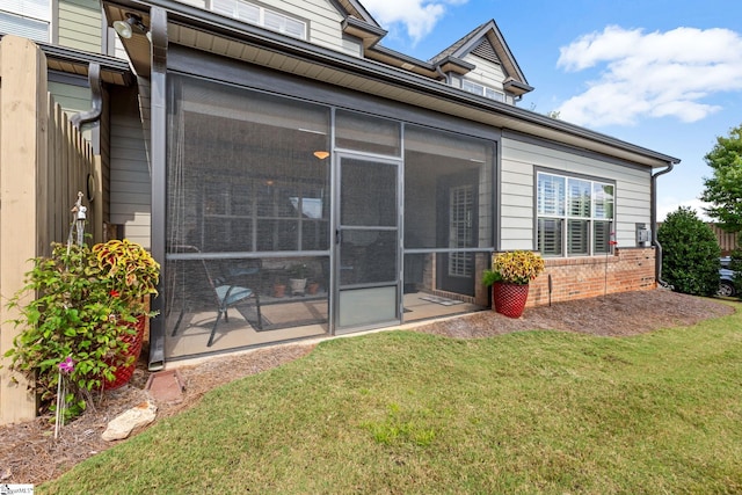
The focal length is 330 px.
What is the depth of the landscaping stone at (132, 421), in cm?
208.6
